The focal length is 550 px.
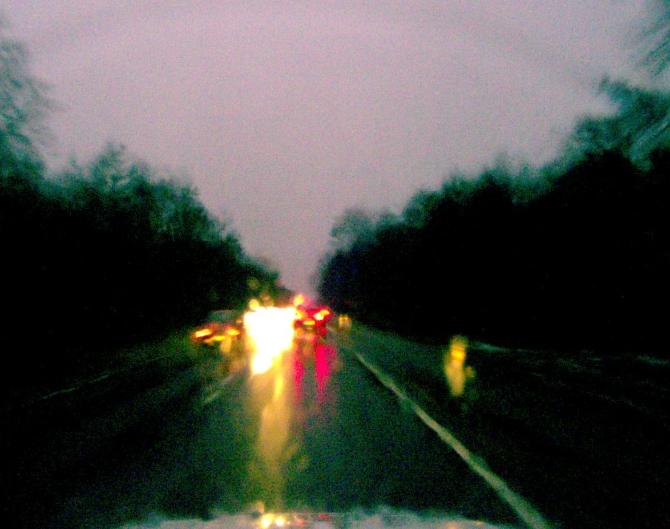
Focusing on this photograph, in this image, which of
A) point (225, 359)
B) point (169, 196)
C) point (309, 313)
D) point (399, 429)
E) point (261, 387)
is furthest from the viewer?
point (169, 196)

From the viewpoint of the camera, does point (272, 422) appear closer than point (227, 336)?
Yes

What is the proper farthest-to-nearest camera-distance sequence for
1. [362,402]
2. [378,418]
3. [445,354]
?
1. [445,354]
2. [362,402]
3. [378,418]

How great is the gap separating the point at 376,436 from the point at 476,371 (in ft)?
11.4

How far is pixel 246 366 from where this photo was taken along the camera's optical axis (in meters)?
22.1

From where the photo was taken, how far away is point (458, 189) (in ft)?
102

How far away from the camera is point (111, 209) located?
37.6m

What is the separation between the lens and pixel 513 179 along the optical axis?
85.6ft

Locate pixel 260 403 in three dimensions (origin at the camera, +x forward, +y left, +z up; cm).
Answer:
(875, 121, -221)

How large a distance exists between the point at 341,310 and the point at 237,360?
57.2 feet

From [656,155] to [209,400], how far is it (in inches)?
510

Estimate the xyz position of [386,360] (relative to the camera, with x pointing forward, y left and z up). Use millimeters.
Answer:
(15853, -1479, -2744)

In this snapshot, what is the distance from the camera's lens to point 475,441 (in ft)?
21.4

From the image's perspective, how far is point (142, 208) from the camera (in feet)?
148

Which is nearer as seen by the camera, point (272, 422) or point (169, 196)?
point (272, 422)

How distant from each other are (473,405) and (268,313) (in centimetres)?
4380

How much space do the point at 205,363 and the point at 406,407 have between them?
14624 millimetres

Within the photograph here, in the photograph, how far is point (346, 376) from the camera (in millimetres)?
11892

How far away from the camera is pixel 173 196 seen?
4807 cm

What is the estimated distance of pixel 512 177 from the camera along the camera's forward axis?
86.3ft

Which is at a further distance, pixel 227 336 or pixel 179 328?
pixel 179 328

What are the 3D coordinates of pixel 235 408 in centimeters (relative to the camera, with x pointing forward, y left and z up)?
(811, 149, -214)

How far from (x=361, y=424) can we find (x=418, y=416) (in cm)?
94
